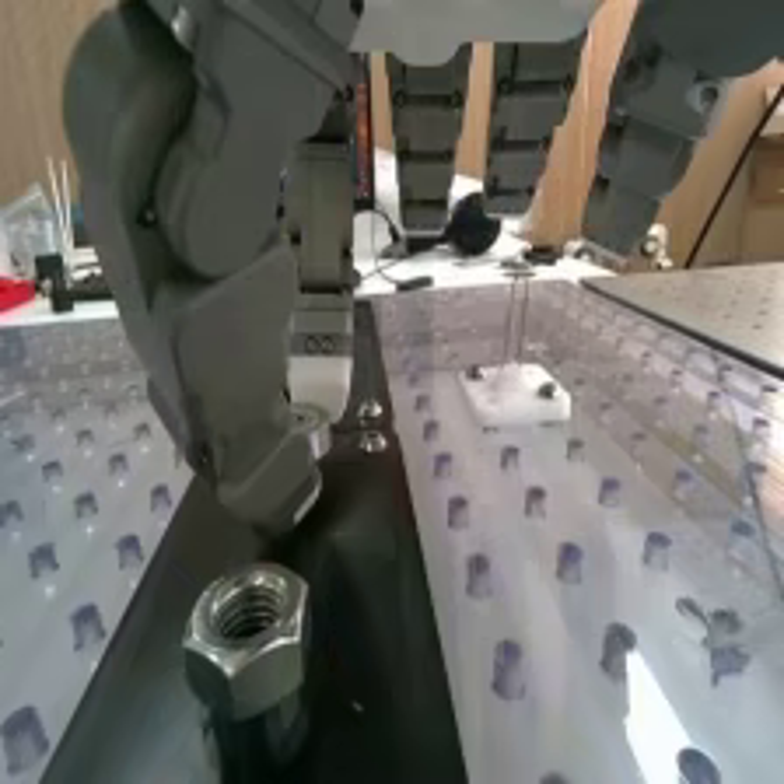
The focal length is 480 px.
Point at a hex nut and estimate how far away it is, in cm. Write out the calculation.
Location: (257, 642)
Endpoints: (183, 642), (306, 642)
Size in the image = 306 - 183 = 123 px
Actual size ≈ 1.9 cm
Distance = focal length × actual size / size in the image = 480 × 1.9 / 123 = 7.4 cm
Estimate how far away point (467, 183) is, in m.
1.091
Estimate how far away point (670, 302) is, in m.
0.342
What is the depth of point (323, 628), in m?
0.100
